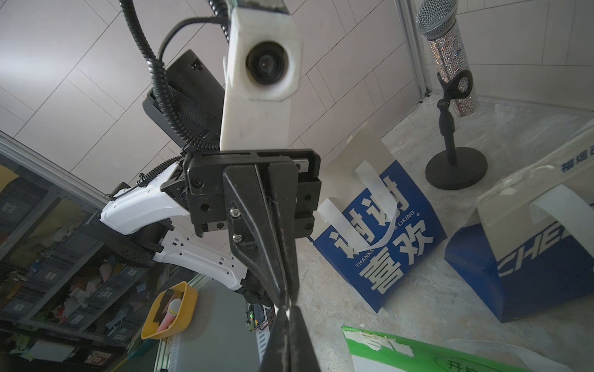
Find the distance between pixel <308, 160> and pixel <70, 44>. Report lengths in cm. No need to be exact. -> 68
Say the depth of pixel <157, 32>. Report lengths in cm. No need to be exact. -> 52
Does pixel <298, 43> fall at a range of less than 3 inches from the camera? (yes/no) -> No
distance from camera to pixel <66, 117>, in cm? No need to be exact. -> 54
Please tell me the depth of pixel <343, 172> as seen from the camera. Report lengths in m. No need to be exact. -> 0.35
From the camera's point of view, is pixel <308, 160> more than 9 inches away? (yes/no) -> No
